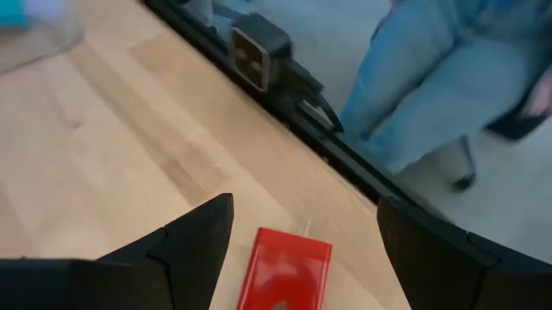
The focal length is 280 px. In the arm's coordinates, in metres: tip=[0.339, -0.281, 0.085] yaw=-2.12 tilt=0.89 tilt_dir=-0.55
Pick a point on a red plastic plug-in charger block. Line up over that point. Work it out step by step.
Red plastic plug-in charger block: pixel (285, 284)
Where the gripper would land: (296, 245)
Offset right in the image ≈ -0.006 m
Offset up in the image ≈ -0.020 m
Image right, in the arm's axes = (cos(yaw), sin(yaw)) = (cos(-2.12), sin(-2.12)) = (-0.522, -0.853)
Image up, in the arm's axes = (-sin(yaw), cos(yaw)) = (0.853, -0.522)
Move = offset right × image right + offset up × image up = -0.006 × (-0.522, -0.853) + (-0.020) × (0.853, -0.522) = (-0.014, 0.016) m
Target = tip + move = (0.339, -0.281) + (-0.014, 0.016) = (0.325, -0.265) m
Length of the move = √((-0.014)² + 0.016²) = 0.021 m
Lined up before the move (within 0.02 m)? 0.021 ≥ 0.02, so no
